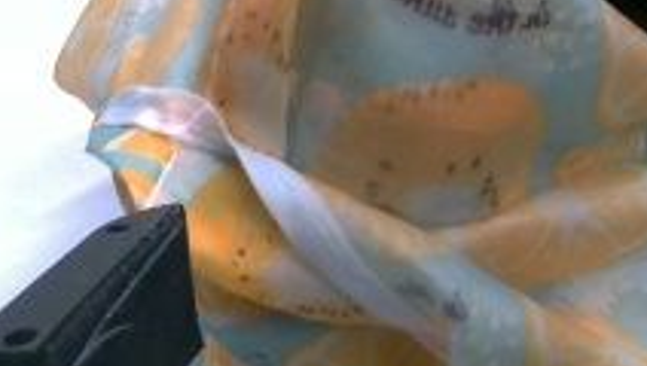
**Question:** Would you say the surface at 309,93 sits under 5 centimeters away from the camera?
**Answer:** No

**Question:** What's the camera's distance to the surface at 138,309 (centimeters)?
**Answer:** 8.3 centimeters

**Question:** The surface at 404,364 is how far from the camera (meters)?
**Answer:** 0.134 meters

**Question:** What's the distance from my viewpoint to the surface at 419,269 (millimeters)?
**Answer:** 109 millimeters

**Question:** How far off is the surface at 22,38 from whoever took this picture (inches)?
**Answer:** 13.9 inches

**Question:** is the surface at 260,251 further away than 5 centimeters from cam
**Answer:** Yes

